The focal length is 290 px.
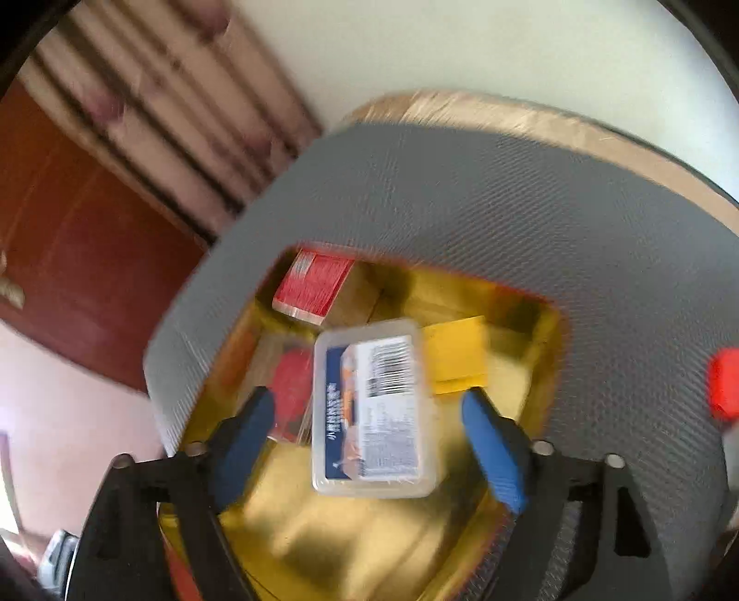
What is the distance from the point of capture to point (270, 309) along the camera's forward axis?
0.192m

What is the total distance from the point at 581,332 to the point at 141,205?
0.766 m

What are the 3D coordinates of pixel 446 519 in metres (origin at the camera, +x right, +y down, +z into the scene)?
(0.043, 0.115, 0.123)

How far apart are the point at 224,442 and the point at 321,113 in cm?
63.4

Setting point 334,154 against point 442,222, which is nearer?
point 442,222

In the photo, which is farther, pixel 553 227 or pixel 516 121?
pixel 516 121

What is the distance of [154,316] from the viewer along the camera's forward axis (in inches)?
24.35

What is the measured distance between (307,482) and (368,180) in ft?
0.962

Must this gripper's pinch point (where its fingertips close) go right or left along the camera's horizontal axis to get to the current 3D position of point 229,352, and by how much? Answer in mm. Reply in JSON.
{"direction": "left", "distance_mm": 94}

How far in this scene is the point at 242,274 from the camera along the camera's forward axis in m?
0.291

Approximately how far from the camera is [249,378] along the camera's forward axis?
0.612 feet

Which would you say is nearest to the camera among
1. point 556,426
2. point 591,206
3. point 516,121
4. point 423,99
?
point 556,426

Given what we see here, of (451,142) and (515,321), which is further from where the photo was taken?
(451,142)

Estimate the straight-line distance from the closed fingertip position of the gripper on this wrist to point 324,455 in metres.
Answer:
0.048

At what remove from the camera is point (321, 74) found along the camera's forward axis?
390 millimetres

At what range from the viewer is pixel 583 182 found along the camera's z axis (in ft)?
0.594

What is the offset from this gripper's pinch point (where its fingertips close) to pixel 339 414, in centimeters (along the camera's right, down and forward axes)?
(-1.6, 1.8, 1.6)

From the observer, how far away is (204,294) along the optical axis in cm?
30.2

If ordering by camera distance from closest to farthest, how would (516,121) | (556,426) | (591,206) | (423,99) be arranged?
1. (556,426)
2. (591,206)
3. (516,121)
4. (423,99)

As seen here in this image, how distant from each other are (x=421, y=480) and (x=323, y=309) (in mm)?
107

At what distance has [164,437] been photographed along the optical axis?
0.223 meters

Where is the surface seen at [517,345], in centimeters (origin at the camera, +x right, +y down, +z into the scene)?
(8.8, 2.0, 15.2)

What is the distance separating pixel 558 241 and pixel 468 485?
0.176m

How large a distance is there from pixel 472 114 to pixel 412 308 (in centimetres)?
29.3

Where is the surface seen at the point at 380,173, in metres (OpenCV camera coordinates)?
(0.014, -0.154, 0.291)

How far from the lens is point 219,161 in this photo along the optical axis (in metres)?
0.493

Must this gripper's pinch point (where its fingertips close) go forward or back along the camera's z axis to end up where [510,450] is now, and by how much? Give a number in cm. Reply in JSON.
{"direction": "back", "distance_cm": 5.9}
